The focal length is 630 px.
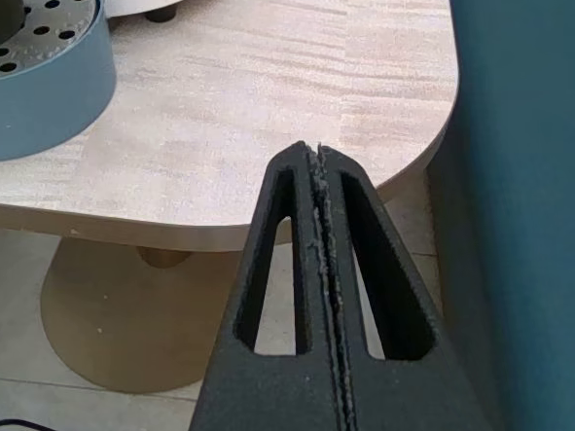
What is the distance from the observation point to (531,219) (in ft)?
2.365

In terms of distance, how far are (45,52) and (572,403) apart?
0.537 meters

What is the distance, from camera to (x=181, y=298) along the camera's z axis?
1.115 m

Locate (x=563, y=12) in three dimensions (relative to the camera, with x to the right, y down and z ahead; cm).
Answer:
(43.0, -31.8, 98.7)

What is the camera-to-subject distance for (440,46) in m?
0.400

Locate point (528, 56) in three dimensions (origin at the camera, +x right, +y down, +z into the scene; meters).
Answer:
(0.345, -0.228, 0.909)

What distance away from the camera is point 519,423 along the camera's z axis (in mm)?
611

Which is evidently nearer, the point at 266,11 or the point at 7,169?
the point at 7,169

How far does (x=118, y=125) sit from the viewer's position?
1.096ft

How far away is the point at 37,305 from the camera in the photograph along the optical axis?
3.626ft

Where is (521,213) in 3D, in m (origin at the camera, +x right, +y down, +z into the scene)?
(0.264, -0.003, 0.727)

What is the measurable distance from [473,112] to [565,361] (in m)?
0.367

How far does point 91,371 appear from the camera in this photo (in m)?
1.022

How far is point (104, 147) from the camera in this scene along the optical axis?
324 mm

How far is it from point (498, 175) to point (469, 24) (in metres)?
0.303

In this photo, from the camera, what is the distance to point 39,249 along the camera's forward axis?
1176 millimetres

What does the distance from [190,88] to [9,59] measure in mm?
103

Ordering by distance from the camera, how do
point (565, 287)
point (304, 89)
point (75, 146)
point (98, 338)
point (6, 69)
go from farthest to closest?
point (98, 338), point (565, 287), point (304, 89), point (75, 146), point (6, 69)

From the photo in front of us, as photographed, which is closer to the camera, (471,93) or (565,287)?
(565,287)

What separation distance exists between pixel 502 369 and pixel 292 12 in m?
0.440

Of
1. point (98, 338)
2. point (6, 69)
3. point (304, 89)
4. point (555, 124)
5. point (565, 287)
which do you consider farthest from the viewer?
point (98, 338)

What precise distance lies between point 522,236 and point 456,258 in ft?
0.472

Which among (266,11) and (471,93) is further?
(471,93)
